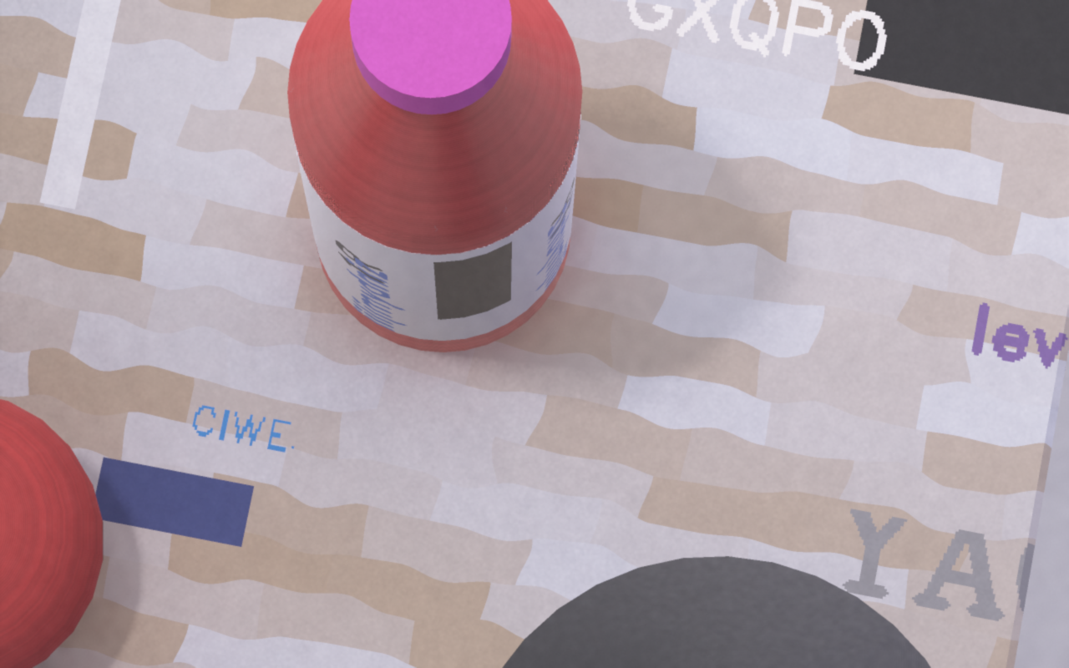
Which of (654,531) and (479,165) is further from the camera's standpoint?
(654,531)

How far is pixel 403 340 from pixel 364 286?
4.5cm

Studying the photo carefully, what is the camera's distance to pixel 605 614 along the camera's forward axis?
68.2 centimetres

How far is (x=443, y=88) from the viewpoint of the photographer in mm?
761

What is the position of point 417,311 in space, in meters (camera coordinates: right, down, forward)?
(-0.025, -0.005, 0.891)

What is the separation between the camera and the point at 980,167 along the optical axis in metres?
0.95

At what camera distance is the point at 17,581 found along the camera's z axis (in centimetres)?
87.2

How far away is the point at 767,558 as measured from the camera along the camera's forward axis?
0.93 meters

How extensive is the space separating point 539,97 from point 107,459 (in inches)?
7.10

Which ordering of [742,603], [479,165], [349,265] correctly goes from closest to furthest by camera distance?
1. [742,603]
2. [479,165]
3. [349,265]

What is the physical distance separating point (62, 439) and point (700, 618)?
0.869 feet

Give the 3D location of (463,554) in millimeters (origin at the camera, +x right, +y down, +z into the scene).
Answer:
(-16, 50, 929)

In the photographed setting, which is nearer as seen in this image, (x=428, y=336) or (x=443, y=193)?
(x=443, y=193)

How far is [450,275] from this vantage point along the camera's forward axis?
2.793 ft

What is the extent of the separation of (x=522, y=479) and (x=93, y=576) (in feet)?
0.34

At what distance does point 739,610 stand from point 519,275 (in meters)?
0.22

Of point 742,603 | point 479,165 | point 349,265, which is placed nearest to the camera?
point 742,603

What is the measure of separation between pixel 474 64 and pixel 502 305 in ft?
0.47

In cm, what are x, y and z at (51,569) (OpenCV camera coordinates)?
(-10.3, 5.0, 87.7)

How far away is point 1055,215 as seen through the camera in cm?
94.5

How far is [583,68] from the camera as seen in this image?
37.41 inches

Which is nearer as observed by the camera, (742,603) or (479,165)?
(742,603)

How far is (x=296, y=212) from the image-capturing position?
943 millimetres
